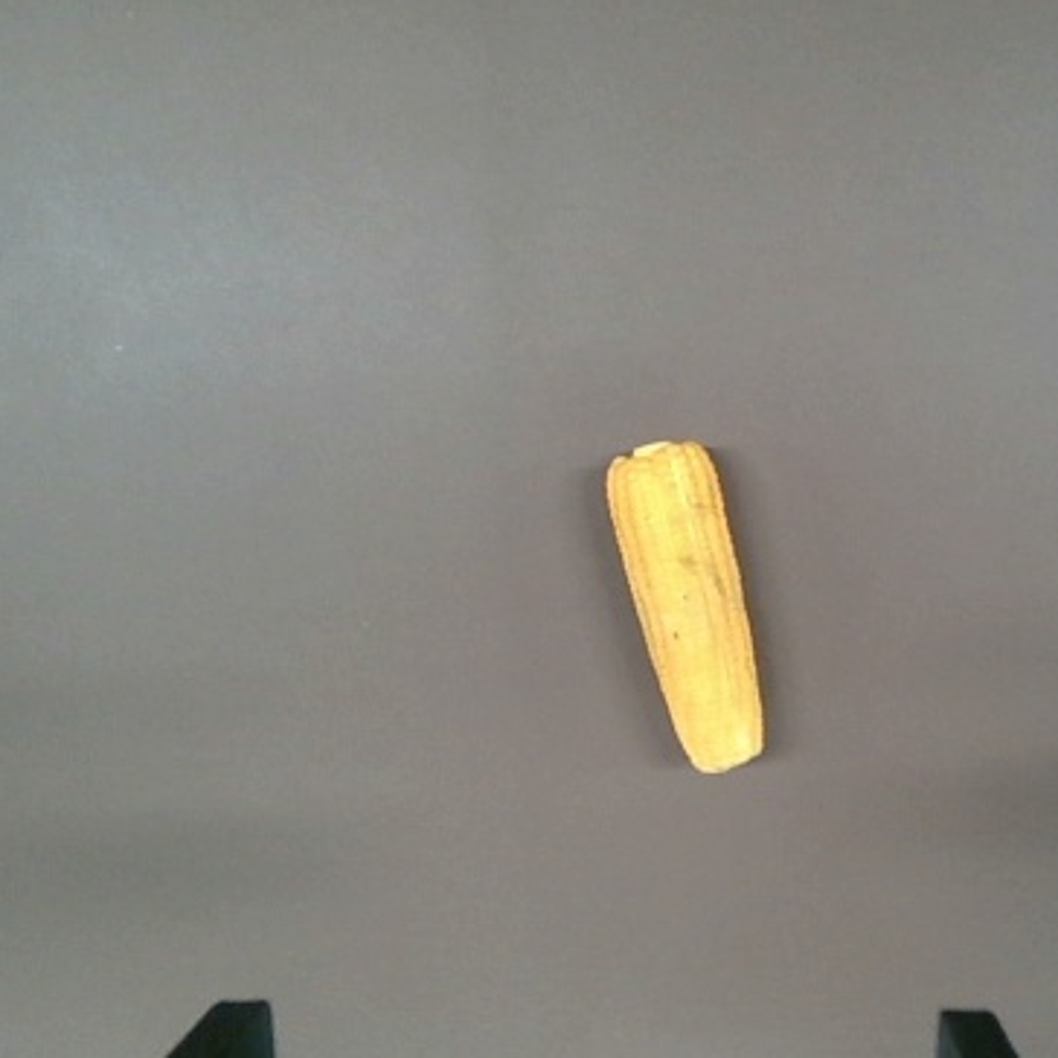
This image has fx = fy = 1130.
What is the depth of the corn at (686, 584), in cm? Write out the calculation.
Physical size ≈ 15.5 cm
Endpoints: (651, 443), (731, 765)
Size in pixels = √((731 − 651)² + (765 − 443)²) = 332 px
Depth = focal length × physical size / size in pixels = 1130 × 15.5 / 332 = 52.8 cm
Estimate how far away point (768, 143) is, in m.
0.508
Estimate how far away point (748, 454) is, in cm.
53.8
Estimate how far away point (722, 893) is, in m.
0.585
